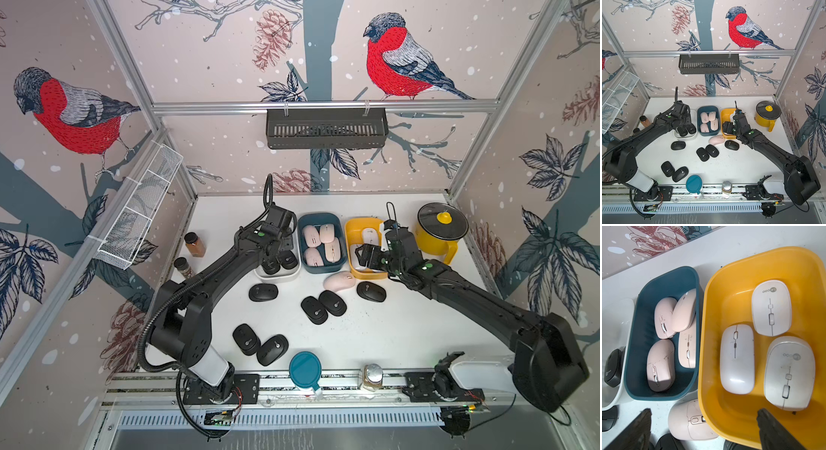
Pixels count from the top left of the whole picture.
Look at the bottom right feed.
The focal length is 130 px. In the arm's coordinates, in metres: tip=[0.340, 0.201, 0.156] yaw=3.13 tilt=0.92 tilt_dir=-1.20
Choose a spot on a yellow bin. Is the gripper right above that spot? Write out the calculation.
Yellow bin: at (771, 258)
Spot straight below the gripper: (742, 404)
Gap right in the picture ≈ 0.075 m
Gap up in the picture ≈ 0.199 m
Picture right, in the arm's axes = (cos(yaw), sin(yaw)) = (cos(3.13), sin(3.13)) = (-1.000, 0.012)
Picture up, in the arm's axes = (-sin(yaw), cos(yaw)) = (-0.012, -1.000)
Move = gap right · picture right + gap up · picture up = 0.075 · (-1.000, 0.012) + 0.199 · (-0.012, -1.000) = (-0.077, -0.198) m
Target = tip + move = (0.340, 0.201) + (-0.077, -0.198) = (0.263, 0.003) m
Distance to move = √((-0.077)² + (-0.198)²) = 0.212 m
Lined up (within 0.02 m)? 0.212 ≥ 0.02, so no
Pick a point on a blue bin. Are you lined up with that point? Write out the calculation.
Blue bin: at (664, 276)
Spot straight below the gripper: (742, 404)
Gap right in the picture ≈ -0.136 m
Gap up in the picture ≈ 0.244 m
Picture right, in the arm's axes = (cos(yaw), sin(yaw)) = (cos(3.13), sin(3.13)) = (-1.000, 0.012)
Picture up, in the arm's axes = (-sin(yaw), cos(yaw)) = (-0.012, -1.000)
Move = gap right · picture right + gap up · picture up = -0.136 · (-1.000, 0.012) + 0.244 · (-0.012, -1.000) = (0.133, -0.246) m
Target = tip + move = (0.340, 0.201) + (0.133, -0.246) = (0.473, -0.045) m
Distance to move = √(0.133² + (-0.246)²) = 0.280 m
Lined up (within 0.02 m)? 0.280 ≥ 0.02, so no
